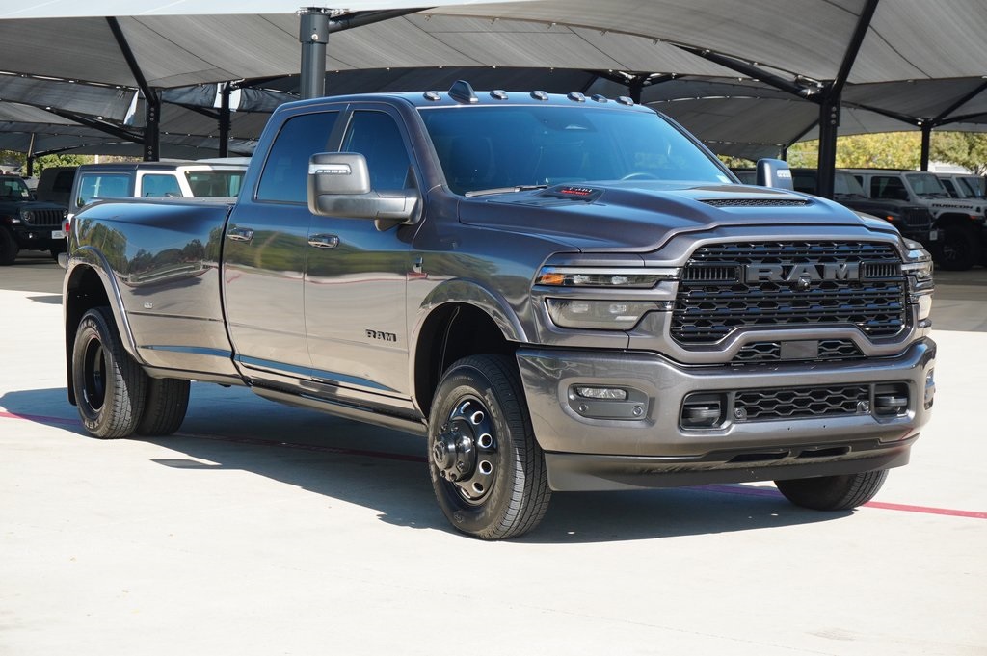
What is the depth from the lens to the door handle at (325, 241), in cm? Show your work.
Opposite edges: (307, 241), (339, 241)
True size parallel to the image plane ~ 15.2 cm
Size in pixels = 339 - 307 = 32 px
Focal length ~ 2060 px
Distance = focal length * true size / size in pixels = 2060 * 15.2 / 32 = 978.5 cm
